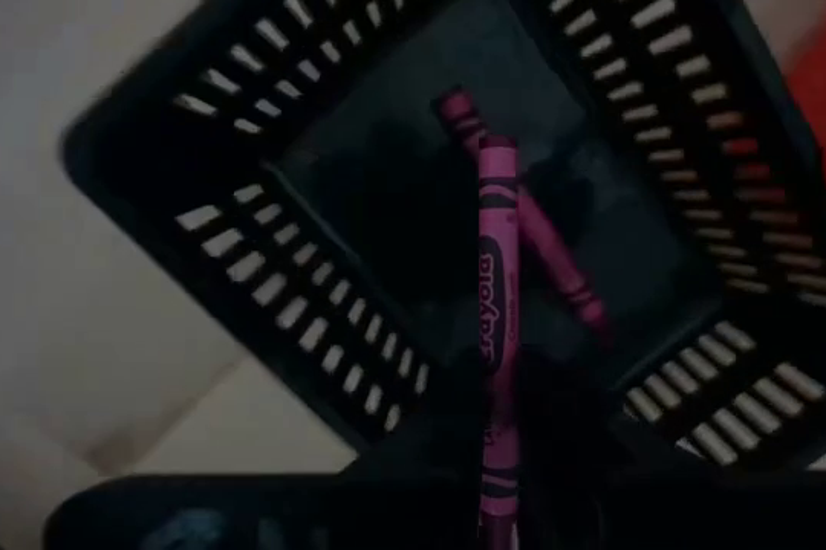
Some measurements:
Which do the jaws come closer to, the black basket near column 771, row 352 or the magenta crayon near column 507, row 320?
Answer: the magenta crayon
